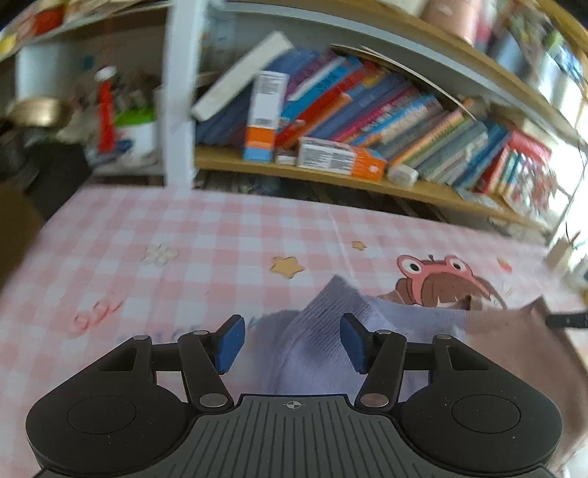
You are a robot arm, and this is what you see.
- i need the depth for the garment seen at (320, 353)
- 17.9 centimetres
- dist the pink checked mat seen at (228, 235) to the spot at pixel (279, 109)?
- 20.4 centimetres
- Q: distance between the garment seen at (320, 353) and the spot at pixel (268, 274)?
- 12.2 centimetres
- Determine whether the spot at pixel (137, 411) is located at a distance greater than 2.1 centimetres from the camera. Write 1 for yes and 0 for no.
- 1
- At what distance from the camera does the pink checked mat seen at (228, 235) appear?
- 32.3 centimetres
